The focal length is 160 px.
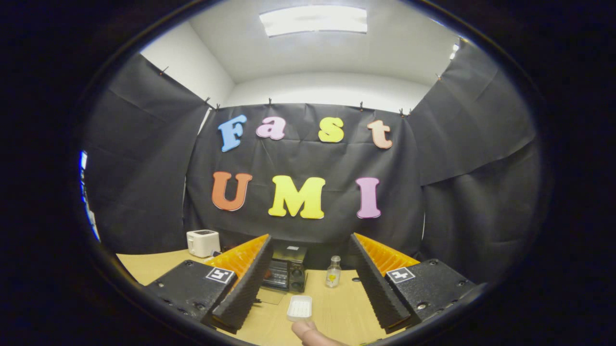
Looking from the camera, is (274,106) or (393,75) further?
(393,75)

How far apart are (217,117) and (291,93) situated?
0.838m

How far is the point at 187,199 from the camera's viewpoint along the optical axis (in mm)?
853

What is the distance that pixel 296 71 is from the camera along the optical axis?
5.428 ft

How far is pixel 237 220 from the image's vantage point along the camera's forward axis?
91.3 centimetres

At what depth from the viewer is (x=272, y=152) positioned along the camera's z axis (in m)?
1.067

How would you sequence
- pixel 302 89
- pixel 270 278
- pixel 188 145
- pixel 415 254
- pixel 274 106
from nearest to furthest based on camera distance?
pixel 270 278 < pixel 415 254 < pixel 188 145 < pixel 274 106 < pixel 302 89

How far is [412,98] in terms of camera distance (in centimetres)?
135.6

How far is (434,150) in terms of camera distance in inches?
29.96

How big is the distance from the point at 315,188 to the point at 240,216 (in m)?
0.546

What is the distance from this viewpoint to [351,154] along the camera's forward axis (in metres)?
1.054

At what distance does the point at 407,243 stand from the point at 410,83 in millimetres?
2327

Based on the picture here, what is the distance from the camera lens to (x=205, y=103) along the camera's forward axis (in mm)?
993

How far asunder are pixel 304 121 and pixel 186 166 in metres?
1.005

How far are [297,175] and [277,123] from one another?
1.630 ft

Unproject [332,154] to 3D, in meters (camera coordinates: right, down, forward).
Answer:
(0.164, -0.180, 1.062)

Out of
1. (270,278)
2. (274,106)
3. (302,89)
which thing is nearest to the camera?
(270,278)

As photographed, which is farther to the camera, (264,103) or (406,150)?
(264,103)

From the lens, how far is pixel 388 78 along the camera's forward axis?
153.6 cm

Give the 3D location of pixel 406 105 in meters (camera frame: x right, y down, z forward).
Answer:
(1.099, -0.911, 1.297)

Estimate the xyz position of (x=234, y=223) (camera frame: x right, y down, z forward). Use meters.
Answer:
(-0.504, 0.361, 0.904)

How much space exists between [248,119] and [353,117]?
2.850ft

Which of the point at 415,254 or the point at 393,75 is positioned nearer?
the point at 415,254
